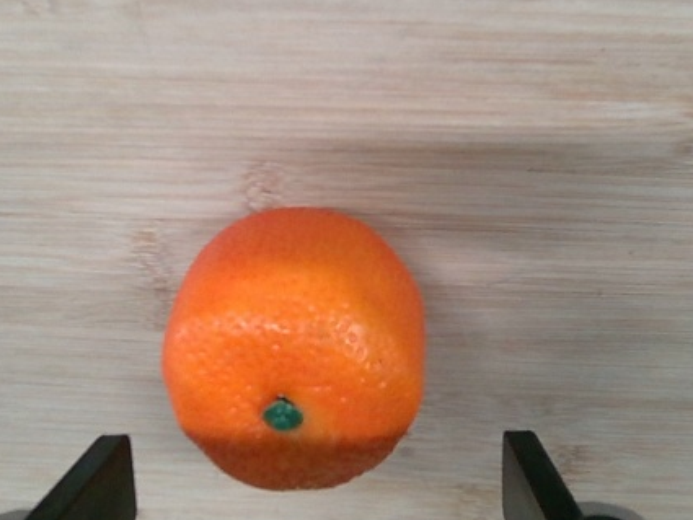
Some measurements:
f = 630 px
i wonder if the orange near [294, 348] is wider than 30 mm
Yes
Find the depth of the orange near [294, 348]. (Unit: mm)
138 mm
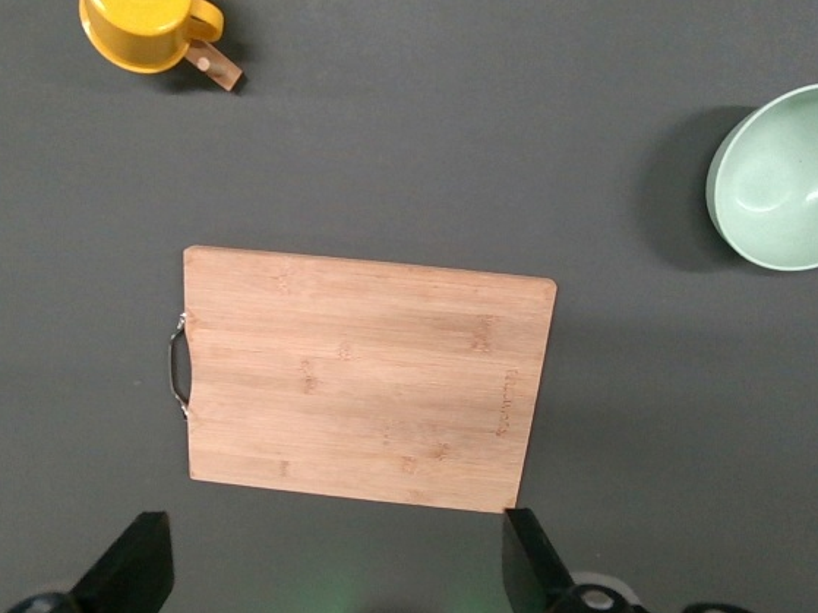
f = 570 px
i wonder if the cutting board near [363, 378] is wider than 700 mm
No
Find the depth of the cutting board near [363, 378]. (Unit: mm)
529 mm
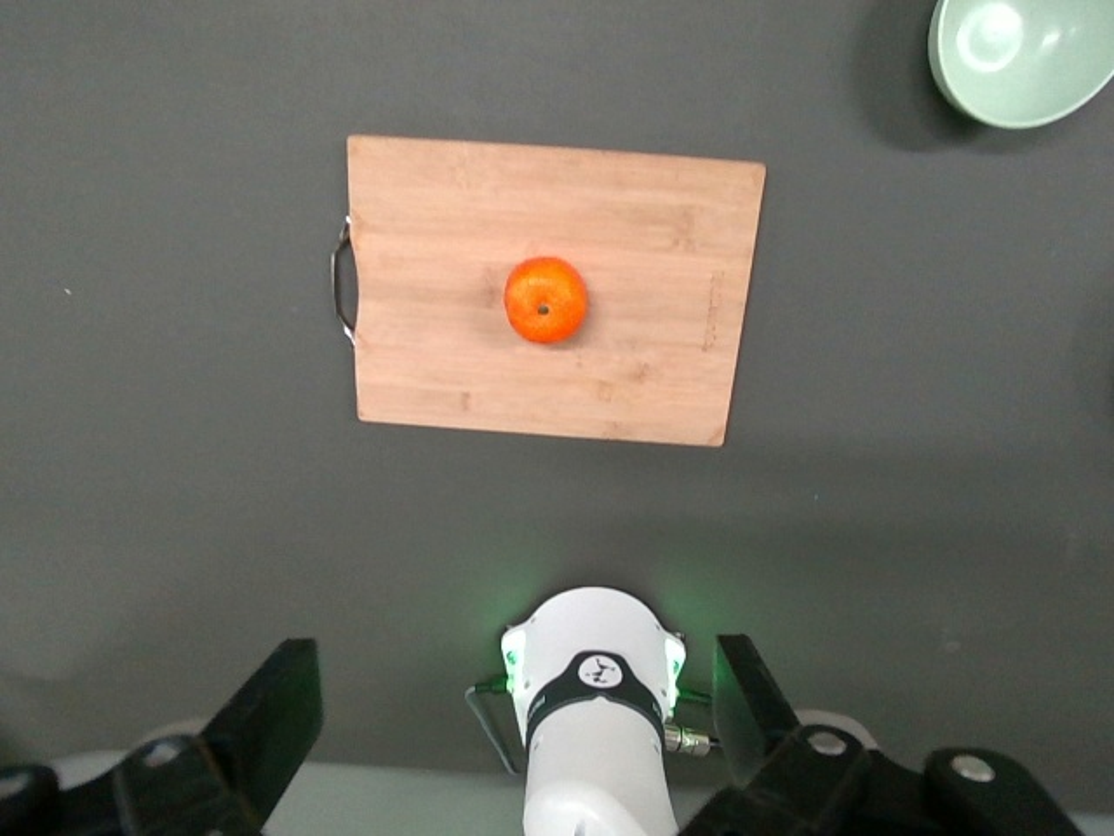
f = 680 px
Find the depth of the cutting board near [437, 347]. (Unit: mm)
582 mm
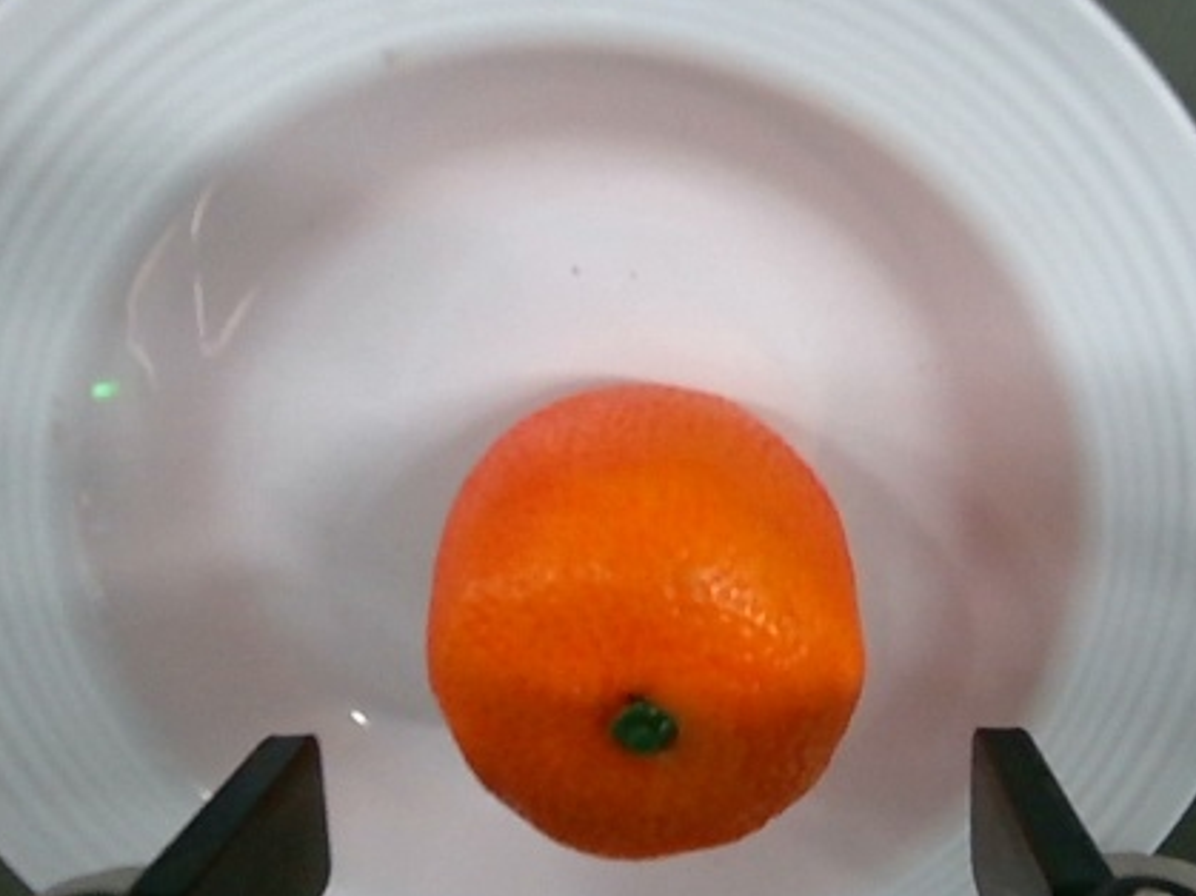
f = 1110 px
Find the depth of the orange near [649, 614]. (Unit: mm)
143 mm
